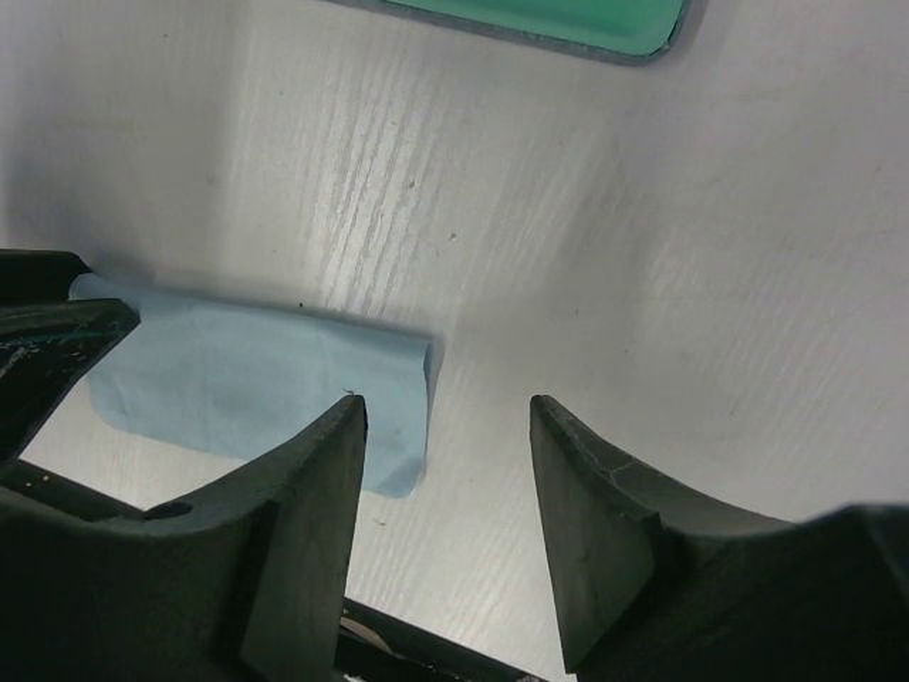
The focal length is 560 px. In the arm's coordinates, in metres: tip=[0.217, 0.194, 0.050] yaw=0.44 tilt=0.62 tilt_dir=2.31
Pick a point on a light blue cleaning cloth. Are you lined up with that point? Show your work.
Light blue cleaning cloth: pixel (225, 380)
Where the gripper would land if it went straight down: (473, 355)
Gap right in the picture ≈ -0.096 m
Gap up in the picture ≈ -0.017 m
Picture right, in the arm's axes = (cos(yaw), sin(yaw)) = (cos(0.44), sin(0.44)) = (0.905, 0.426)
Picture up, in the arm's axes = (-sin(yaw), cos(yaw)) = (-0.426, 0.905)
Move = gap right * picture right + gap up * picture up = -0.096 * (0.905, 0.426) + (-0.017) * (-0.426, 0.905) = (-0.080, -0.056) m
Target = tip + move = (0.217, 0.194) + (-0.080, -0.056) = (0.137, 0.138) m
Length of the move = sqrt((-0.080)^2 + (-0.056)^2) = 0.098 m
Lined up (within 0.02 m)? 0.098 >= 0.02, so no
